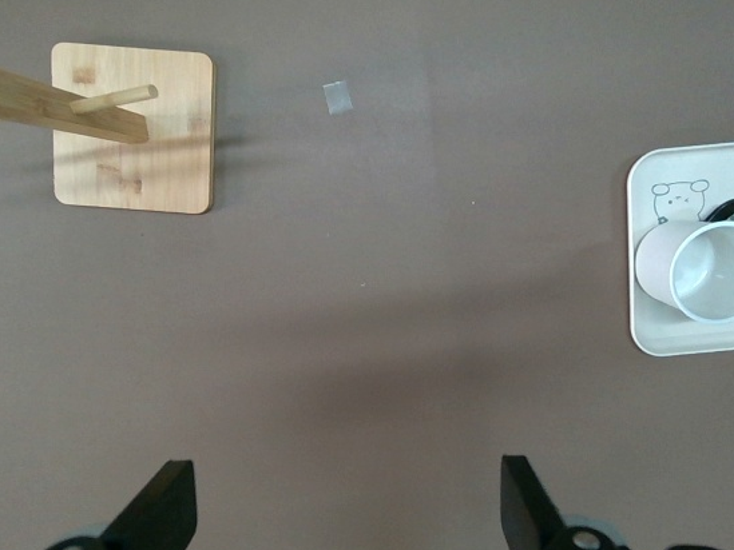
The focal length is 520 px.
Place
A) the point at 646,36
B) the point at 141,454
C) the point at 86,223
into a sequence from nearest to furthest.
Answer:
the point at 646,36
the point at 86,223
the point at 141,454

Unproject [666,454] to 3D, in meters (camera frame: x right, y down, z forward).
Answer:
(0.338, 0.203, 0.569)

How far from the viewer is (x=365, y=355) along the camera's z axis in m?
0.565

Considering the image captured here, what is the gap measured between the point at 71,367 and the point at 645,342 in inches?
24.78

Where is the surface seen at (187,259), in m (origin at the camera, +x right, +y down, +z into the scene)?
(-0.190, -0.016, 0.557)

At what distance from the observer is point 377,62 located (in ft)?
1.700

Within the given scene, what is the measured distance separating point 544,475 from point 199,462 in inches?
15.40

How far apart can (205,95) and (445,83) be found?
24.2 cm

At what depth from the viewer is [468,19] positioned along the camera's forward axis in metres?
0.509

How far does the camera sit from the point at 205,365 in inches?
22.59

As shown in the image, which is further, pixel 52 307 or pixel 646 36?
pixel 52 307

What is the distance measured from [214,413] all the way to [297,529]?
16.7cm

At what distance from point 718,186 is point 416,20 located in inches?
13.96

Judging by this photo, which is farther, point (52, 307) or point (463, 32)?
point (52, 307)

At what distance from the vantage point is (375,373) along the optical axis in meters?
0.567

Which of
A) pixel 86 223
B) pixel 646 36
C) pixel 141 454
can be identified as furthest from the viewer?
pixel 141 454

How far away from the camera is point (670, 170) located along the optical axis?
0.521 m

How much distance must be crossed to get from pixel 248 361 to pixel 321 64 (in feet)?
1.055

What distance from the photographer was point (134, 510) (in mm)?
122

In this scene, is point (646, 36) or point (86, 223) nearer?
point (646, 36)

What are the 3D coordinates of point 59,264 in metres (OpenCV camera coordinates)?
(-0.330, -0.011, 0.563)

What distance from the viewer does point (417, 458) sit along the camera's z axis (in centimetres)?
58.0

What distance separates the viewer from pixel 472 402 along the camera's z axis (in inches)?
22.37
